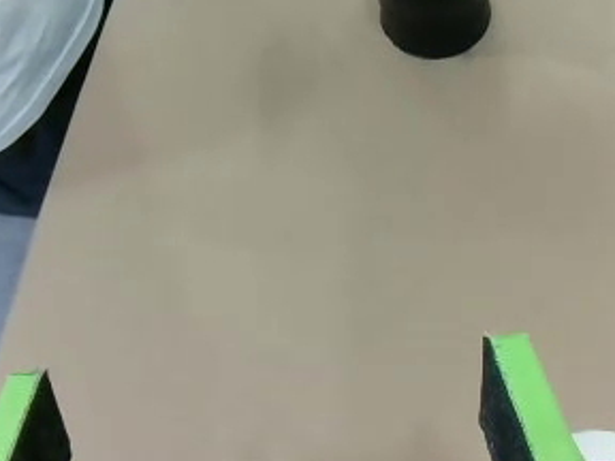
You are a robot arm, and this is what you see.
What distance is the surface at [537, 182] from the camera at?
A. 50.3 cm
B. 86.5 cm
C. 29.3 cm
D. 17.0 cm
A

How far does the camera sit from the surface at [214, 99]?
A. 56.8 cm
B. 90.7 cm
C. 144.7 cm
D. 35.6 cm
A

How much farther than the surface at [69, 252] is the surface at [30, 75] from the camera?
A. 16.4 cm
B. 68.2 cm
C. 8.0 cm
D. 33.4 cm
A

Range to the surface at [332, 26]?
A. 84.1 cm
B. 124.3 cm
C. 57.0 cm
C

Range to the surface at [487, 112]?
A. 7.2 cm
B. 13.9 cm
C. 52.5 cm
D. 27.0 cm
C

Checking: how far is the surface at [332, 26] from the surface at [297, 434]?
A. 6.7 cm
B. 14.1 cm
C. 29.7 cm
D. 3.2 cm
C

